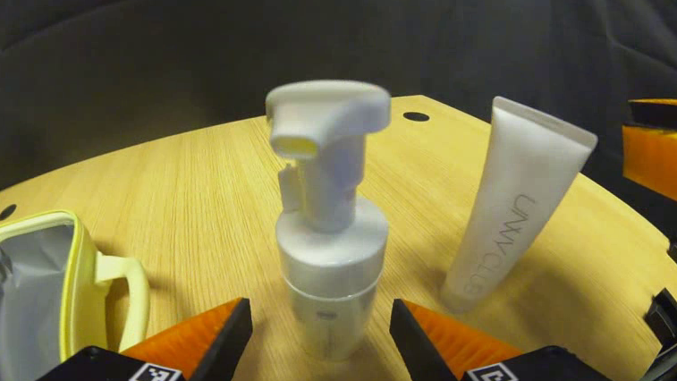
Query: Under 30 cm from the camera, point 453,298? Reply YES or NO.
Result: YES
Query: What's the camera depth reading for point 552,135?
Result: 10.5 cm
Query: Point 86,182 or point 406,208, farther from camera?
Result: Point 86,182
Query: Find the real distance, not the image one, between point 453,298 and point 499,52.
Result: 59.0 cm
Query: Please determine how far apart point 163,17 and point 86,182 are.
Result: 35.4 cm
